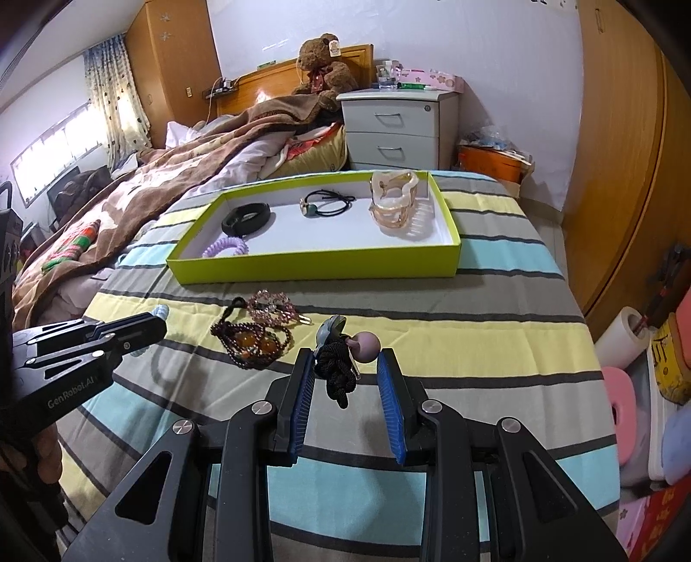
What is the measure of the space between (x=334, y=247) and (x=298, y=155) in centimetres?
78.6

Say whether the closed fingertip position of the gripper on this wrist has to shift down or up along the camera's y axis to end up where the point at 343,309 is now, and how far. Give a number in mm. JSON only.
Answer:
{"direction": "up", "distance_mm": 22}

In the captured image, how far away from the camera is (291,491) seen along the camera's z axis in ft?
0.372

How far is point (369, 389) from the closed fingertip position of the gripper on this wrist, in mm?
37

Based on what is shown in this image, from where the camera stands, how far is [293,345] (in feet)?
0.599

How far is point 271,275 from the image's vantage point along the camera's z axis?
224 mm

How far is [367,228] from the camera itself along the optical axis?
0.872ft

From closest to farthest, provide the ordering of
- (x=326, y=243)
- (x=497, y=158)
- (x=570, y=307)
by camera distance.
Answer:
(x=570, y=307) < (x=326, y=243) < (x=497, y=158)

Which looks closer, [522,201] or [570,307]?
[570,307]

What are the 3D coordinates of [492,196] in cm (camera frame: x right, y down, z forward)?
(19.6, -12.4, 29.4)

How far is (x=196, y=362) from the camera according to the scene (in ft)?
0.589

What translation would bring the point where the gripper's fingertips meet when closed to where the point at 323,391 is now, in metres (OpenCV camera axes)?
(-0.014, 0.026, 0.027)

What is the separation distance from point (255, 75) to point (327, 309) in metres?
1.987

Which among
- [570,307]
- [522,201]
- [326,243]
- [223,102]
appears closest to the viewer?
[570,307]

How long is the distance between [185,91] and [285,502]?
245.4cm

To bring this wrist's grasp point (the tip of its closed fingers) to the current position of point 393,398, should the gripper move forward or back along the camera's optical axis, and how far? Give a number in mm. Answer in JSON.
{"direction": "back", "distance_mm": 47}

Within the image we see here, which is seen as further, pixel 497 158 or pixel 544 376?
pixel 497 158

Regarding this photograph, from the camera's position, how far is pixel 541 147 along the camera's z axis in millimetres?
870

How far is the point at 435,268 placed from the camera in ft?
0.660

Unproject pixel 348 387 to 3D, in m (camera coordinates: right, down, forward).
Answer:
(0.002, 0.043, 0.112)

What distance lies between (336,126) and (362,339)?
1118 mm

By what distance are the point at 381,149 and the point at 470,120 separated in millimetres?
541

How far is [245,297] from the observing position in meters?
0.222

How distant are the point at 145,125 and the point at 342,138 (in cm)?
224.4

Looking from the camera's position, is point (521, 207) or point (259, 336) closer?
point (259, 336)

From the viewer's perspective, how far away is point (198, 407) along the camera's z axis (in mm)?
153

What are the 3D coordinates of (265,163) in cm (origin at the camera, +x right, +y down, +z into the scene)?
(-26.4, -42.9, 80.1)
